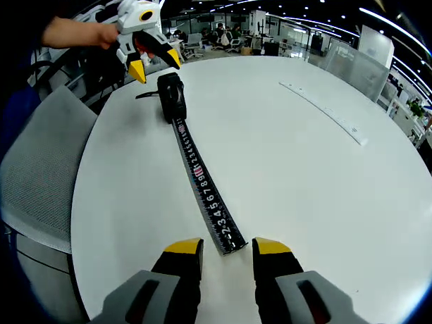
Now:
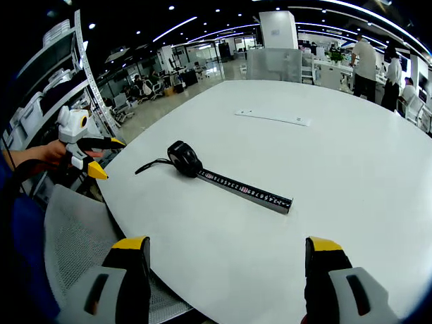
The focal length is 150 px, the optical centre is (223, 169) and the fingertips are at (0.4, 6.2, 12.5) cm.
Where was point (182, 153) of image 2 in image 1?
[171, 85]
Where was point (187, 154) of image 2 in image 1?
[175, 89]
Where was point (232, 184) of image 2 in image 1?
[192, 154]
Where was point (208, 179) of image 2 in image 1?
[177, 131]
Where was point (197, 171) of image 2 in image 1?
[176, 117]
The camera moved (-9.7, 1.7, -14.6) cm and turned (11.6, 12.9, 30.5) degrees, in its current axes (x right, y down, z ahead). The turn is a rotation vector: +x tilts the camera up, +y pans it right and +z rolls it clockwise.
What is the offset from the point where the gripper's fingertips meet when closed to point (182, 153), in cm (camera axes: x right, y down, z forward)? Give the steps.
Match in image 1: (171, 85)
Lens distortion: too large to triangulate
Depth by eye ≈ 34.8 cm
Right of the camera ≈ -9.7 cm
Down from the camera ≈ -3.7 cm
Offset = (right, down, depth) - fingertips = (-9.7, -3.7, 34.8) - (0.4, 6.2, 12.5) = (-10.1, -9.9, 22.3) cm
Would the fingertips close on that exact spot? no
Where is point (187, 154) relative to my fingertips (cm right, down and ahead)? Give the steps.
Match in image 1: (175, 89)
Lens distortion: too large to triangulate
Depth by eye ≈ 35.2 cm
Right of the camera ≈ -8.7 cm
Down from the camera ≈ -3.5 cm
Offset = (right, down, depth) - fingertips = (-8.7, -3.5, 35.2) - (0.4, 6.2, 12.5) = (-9.1, -9.7, 22.7) cm
Would the fingertips close on that exact spot? no
